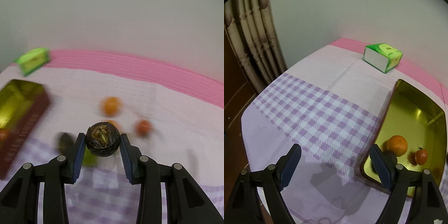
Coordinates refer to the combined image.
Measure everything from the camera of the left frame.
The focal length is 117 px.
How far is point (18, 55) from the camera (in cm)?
60.7
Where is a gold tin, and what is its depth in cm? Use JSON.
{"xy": [26, 118], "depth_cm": 19.2}
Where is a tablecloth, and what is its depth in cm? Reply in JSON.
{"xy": [177, 129], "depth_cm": 20.1}
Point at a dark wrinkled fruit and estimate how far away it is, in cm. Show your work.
Position in the image: (102, 141)
Endpoints: (85, 139), (120, 139)
Size in pixels = 120 - 85 = 35 px
Real size ≈ 3.4 cm
Distance = focal length × real size / size in pixels = 117 × 3.4 / 35 = 11.4 cm
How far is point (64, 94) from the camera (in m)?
0.29
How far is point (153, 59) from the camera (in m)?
0.38
